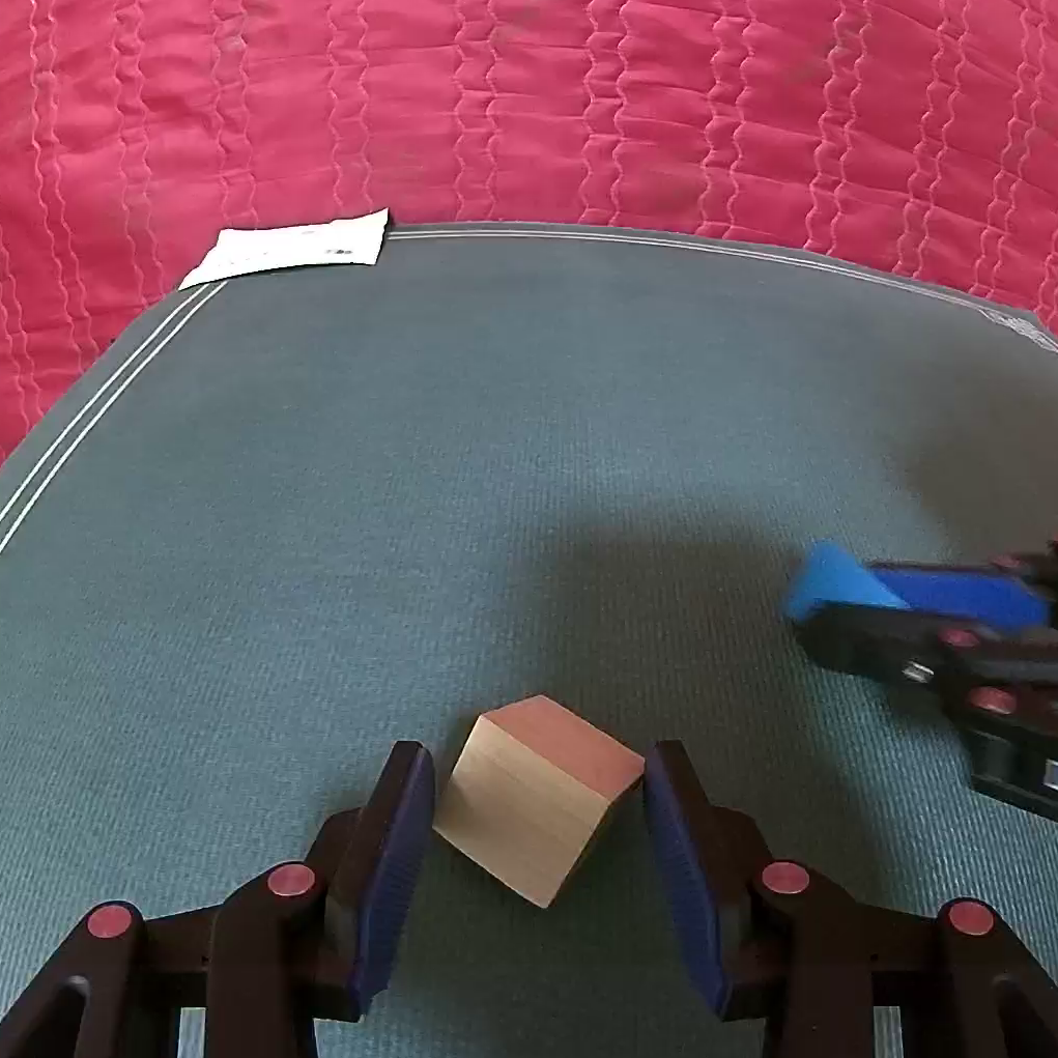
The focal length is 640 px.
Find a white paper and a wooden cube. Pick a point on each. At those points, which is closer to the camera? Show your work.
White paper: pixel (346, 238), depth ≈ 40.1 cm
Wooden cube: pixel (537, 780), depth ≈ 11.1 cm
Compare the depths: 11.1 < 40.1
Answer: wooden cube
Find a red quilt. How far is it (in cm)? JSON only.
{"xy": [467, 79], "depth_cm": 37.0}
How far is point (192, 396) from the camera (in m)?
0.259
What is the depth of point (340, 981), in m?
0.061
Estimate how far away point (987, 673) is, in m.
0.104
